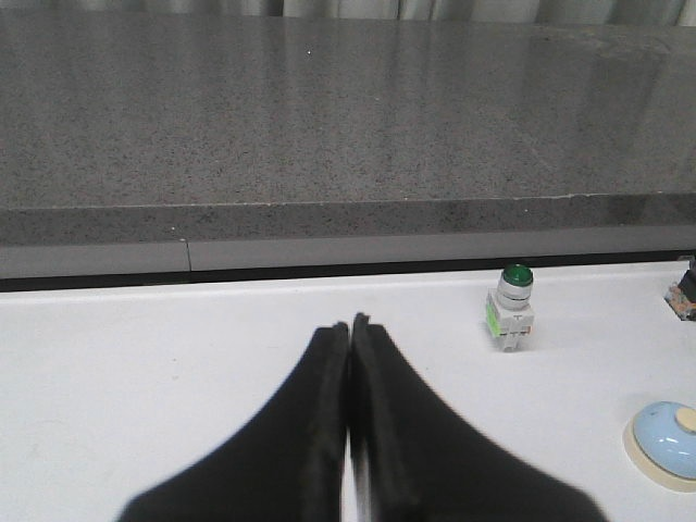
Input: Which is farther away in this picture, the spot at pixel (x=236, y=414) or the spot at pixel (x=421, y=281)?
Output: The spot at pixel (x=421, y=281)
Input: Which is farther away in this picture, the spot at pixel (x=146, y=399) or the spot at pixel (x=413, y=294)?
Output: The spot at pixel (x=413, y=294)
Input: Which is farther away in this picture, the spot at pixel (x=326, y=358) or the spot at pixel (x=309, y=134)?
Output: The spot at pixel (x=309, y=134)
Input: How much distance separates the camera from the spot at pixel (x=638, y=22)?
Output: 113.1 cm
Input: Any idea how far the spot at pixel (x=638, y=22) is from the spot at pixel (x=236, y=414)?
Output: 115.9 cm
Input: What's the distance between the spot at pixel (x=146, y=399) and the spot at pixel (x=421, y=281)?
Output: 28.3 cm
